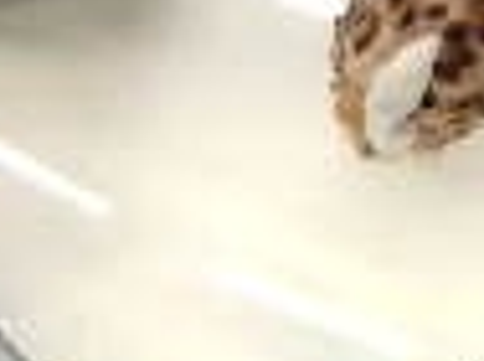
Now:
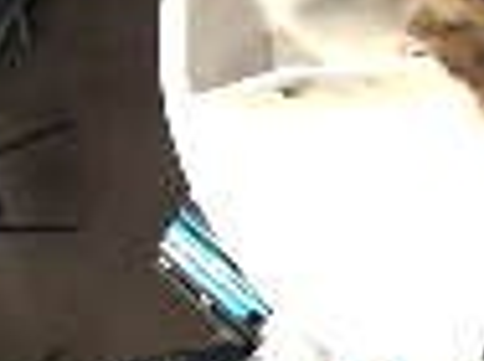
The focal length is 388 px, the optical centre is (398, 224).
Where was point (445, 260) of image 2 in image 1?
[154, 285]
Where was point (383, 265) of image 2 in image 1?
[75, 276]
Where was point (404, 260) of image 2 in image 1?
[98, 273]
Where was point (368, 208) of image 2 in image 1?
[49, 181]
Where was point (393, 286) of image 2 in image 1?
[91, 310]
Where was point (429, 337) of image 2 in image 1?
out of view
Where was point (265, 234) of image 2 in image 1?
out of view
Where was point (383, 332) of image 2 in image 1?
out of view
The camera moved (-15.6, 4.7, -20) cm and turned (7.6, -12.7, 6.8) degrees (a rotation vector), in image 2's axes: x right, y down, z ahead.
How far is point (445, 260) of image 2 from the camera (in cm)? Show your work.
Same point in image 1: (154, 285)
Lens distortion: too large to triangulate
Depth ≈ 45.4 cm
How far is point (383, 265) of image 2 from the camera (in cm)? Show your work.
Same point in image 1: (75, 276)
Lens distortion: too large to triangulate
Depth ≈ 47.2 cm
